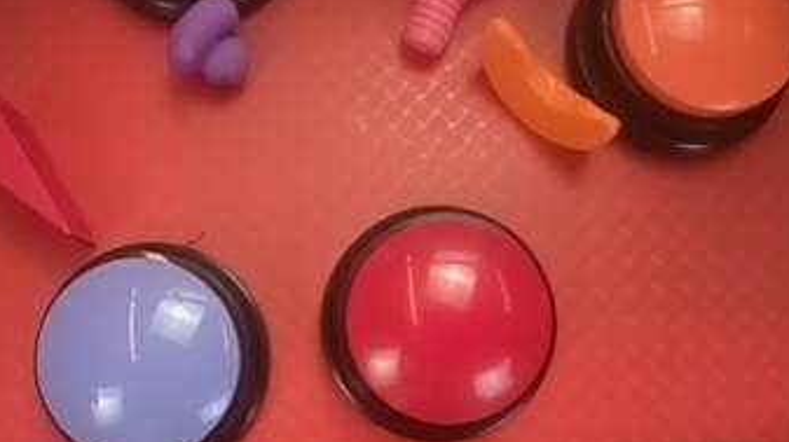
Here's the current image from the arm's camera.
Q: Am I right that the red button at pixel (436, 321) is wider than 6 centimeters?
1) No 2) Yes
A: 2)
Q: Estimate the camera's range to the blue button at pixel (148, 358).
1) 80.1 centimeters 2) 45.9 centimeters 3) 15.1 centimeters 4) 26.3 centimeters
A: 4)
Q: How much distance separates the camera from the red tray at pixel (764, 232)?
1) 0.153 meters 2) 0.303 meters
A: 2)
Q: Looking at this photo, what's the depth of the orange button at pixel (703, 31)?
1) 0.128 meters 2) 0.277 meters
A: 2)
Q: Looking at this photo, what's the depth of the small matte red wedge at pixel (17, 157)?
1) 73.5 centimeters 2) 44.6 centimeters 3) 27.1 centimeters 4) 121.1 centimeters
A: 3)
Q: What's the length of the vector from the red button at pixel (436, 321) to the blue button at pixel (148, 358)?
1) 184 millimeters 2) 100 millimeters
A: 2)
